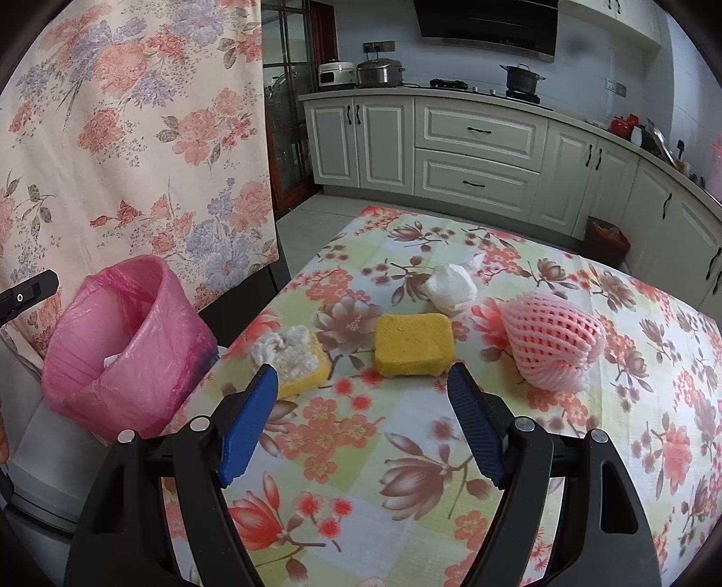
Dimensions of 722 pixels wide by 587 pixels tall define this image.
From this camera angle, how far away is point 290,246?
1.540 metres

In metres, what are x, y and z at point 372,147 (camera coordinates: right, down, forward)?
(0.058, -0.932, 1.547)

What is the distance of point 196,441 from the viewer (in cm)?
6.3

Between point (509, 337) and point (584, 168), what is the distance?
4.851ft

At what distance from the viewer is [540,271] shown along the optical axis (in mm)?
323

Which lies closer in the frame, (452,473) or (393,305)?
(452,473)

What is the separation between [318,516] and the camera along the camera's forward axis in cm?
15.4

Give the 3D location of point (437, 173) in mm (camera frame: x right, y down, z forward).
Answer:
(438, -731, 1477)

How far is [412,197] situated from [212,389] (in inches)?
65.80

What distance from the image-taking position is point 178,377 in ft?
0.802

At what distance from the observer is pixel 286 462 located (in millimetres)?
186

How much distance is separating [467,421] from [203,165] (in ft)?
1.894

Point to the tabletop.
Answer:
[515, 553]

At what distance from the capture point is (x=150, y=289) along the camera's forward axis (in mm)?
324

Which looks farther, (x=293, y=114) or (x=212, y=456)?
(x=293, y=114)

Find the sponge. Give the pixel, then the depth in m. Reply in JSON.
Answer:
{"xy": [413, 343], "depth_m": 0.225}

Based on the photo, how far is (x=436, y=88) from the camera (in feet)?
3.893

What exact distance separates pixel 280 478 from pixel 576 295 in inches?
15.16

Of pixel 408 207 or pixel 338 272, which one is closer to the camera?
pixel 338 272
